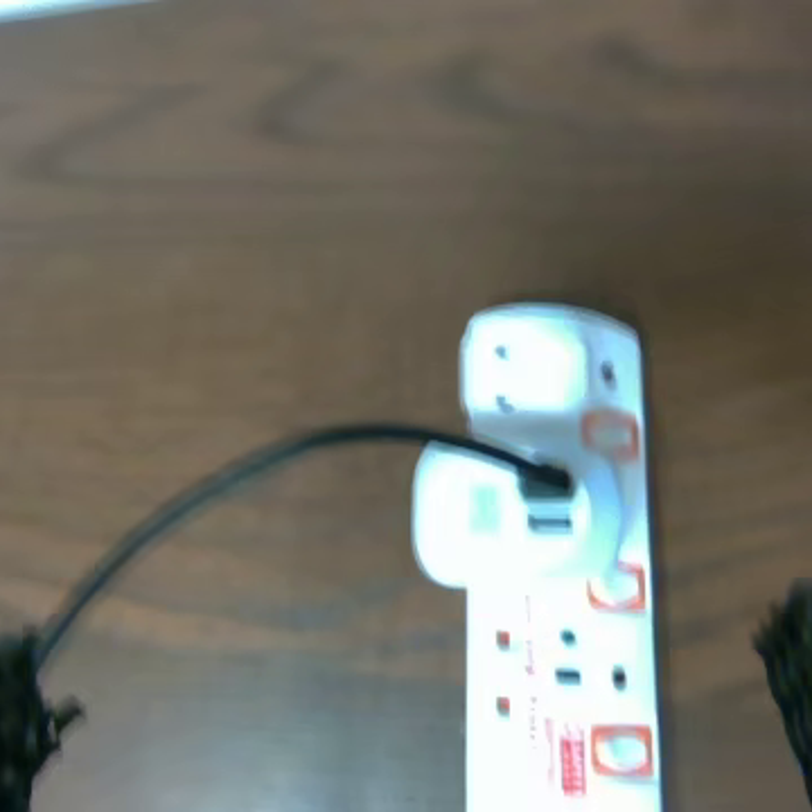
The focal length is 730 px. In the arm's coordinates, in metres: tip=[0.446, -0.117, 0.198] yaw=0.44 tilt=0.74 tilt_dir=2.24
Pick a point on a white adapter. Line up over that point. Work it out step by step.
White adapter: pixel (546, 555)
Where the gripper would land: (481, 641)
Error right in the image ≈ 0.025 m
Error up in the image ≈ 0.027 m
Image right, in the arm's axes = (cos(yaw), sin(yaw)) = (cos(0.44), sin(0.44)) = (0.905, 0.426)
Image up, in the arm's axes = (-sin(yaw), cos(yaw)) = (-0.426, 0.905)
Move = error right × image right + error up × image up = 0.025 × (0.905, 0.426) + 0.027 × (-0.426, 0.905) = (0.011, 0.035) m
Target = tip + move = (0.446, -0.117) + (0.011, 0.035) = (0.457, -0.082) m
Distance to move = √(0.011² + 0.035²) = 0.037 m
Lined up to begin with (within 0.02 m)? 0.037 ≥ 0.02, so no
